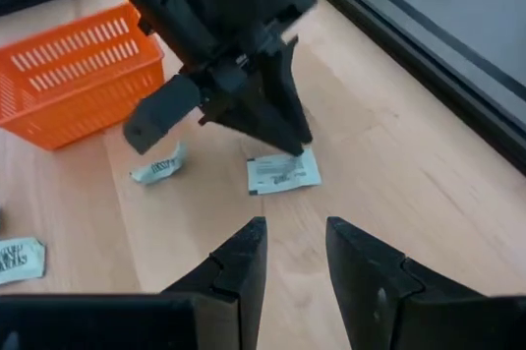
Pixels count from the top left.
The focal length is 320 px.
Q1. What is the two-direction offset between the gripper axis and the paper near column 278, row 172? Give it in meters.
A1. Right 0.001 m, then down 0.037 m.

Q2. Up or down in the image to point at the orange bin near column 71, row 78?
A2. Up.

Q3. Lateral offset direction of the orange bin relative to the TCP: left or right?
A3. Left.

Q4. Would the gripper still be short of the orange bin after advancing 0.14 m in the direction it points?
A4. Yes.

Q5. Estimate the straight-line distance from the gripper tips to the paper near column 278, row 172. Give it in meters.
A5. Roughly 0.162 m.

